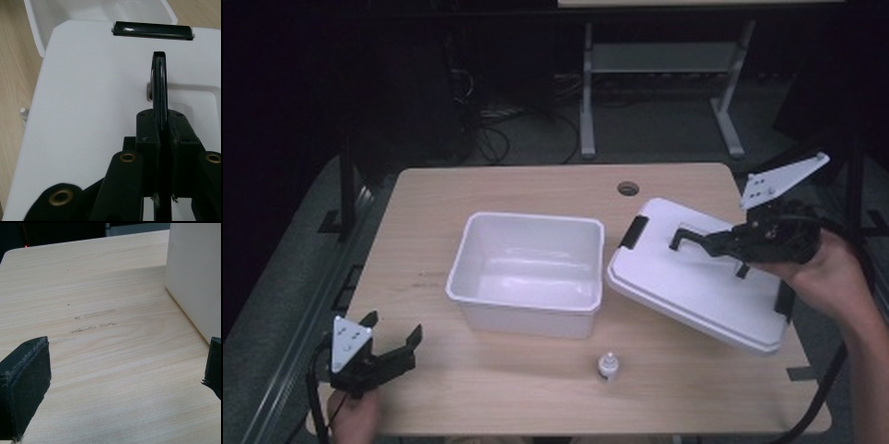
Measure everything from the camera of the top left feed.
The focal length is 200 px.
Question: Camera distance of the bin at 96,9 in meters? Round it. Just the number.
Answer: 0.44

Question: please estimate depth for the lid at 90,114
Give it in meters. Round it. Just the number.
Answer: 0.13

Question: Which is the closer of the two, the thin handle at 158,86 or the black latch at 153,29?
Answer: thin handle

Question: Which has the larger distance to the camera, the surface at 188,73 or the surface at 66,136?
Answer: surface at 188,73

Question: What's the z-distance of the surface at 204,157 from the camera in meters? Round it. Just the number.
Answer: 0.07

Question: How much distance separates the camera from the surface at 100,100 in meters? Round it. Just the number.
Answer: 0.14

Question: What is the distance between the camera and the surface at 178,70 in meters? Round it. Just the number.
Answer: 0.16

